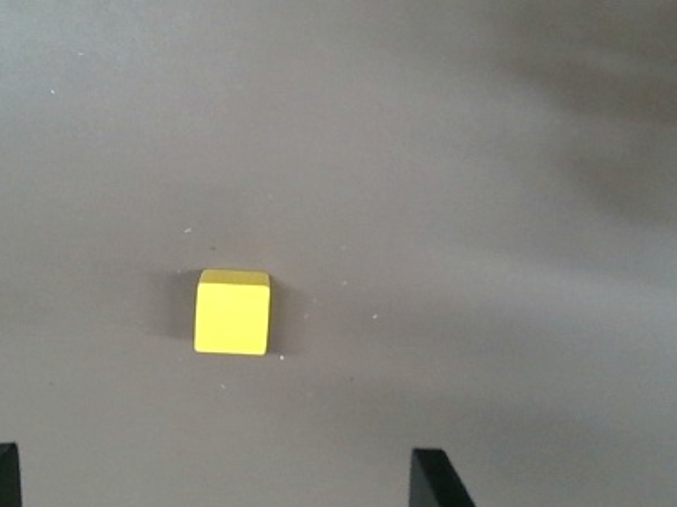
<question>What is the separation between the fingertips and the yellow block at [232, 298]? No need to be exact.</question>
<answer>12 inches</answer>
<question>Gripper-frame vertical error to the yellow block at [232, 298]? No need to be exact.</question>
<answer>down: 1 inch</answer>
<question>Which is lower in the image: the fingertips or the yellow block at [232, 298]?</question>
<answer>the fingertips</answer>
